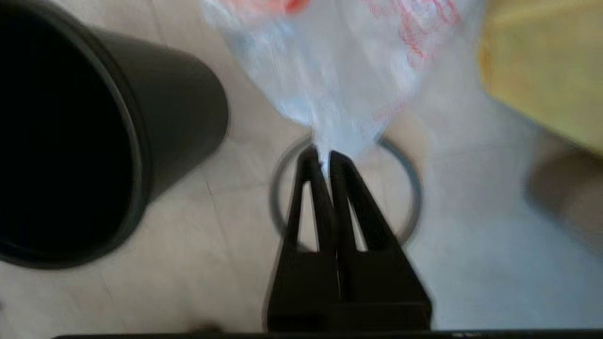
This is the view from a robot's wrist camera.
So how far away from us is the full bag at (339, 70) in this picture? Tell me briefly.
Answer:
346 millimeters or so.
which is deeper the spot at (562, 141) or the spot at (398, 75)
Tell me briefly.
Answer:
That's the spot at (562, 141).
Check whether the bin at (93, 141) lies at a greater depth than the spot at (563, 60). Write 1 for yes and 0 for no.
Answer:
1
